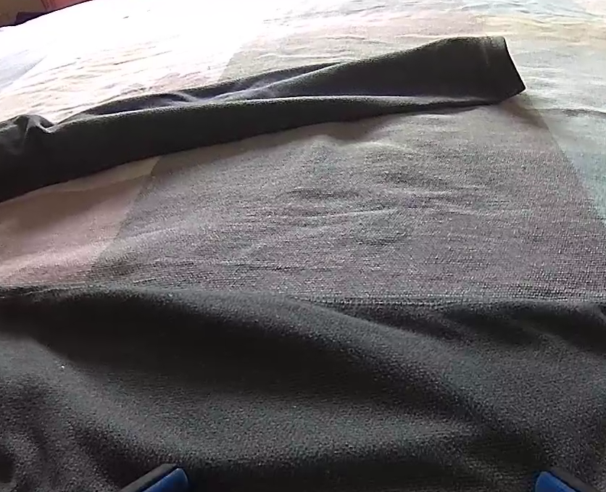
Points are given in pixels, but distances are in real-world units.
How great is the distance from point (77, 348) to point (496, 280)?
167 mm

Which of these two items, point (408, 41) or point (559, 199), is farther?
point (408, 41)

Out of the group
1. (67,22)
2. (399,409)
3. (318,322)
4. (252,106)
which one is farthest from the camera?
(67,22)

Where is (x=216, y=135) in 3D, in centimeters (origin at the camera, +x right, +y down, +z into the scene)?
(-5.5, -7.1, 33.7)

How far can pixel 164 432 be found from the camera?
0.521 ft

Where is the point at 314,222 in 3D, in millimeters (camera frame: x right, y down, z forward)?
(5, -11, 251)

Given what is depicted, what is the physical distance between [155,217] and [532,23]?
0.476 meters

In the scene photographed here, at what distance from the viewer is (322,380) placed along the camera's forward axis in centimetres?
16.9

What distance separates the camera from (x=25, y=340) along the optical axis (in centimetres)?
20.4

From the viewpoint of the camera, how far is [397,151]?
29.4cm

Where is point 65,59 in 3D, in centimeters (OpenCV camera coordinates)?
(-32.9, -26.9, 67.0)

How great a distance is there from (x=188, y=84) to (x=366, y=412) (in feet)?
1.253

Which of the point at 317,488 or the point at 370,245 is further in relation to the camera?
the point at 370,245

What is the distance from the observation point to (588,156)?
0.276 m

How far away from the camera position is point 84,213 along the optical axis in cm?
29.9

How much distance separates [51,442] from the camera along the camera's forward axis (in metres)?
0.159

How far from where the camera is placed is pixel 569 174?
260 millimetres

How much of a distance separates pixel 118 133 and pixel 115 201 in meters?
0.060

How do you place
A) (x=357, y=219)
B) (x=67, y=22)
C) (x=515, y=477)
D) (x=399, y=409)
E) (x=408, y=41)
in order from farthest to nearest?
1. (x=67, y=22)
2. (x=408, y=41)
3. (x=357, y=219)
4. (x=399, y=409)
5. (x=515, y=477)

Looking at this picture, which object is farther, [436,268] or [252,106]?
[252,106]

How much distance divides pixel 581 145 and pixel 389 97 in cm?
12.5

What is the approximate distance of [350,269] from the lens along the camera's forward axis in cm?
21.9

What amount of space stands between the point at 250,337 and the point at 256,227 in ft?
0.261
